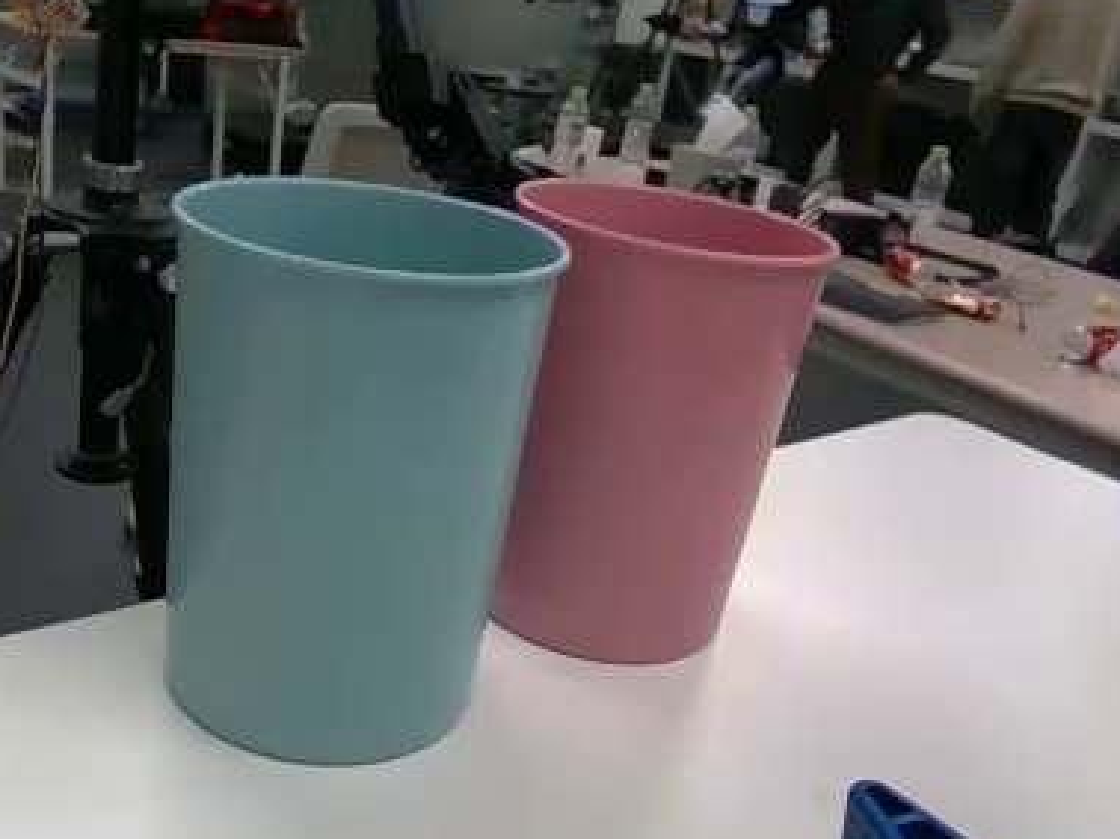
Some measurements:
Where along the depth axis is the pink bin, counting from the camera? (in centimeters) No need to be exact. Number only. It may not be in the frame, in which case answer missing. 55
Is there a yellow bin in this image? No.
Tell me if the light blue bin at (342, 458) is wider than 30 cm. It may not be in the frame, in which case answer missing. No.
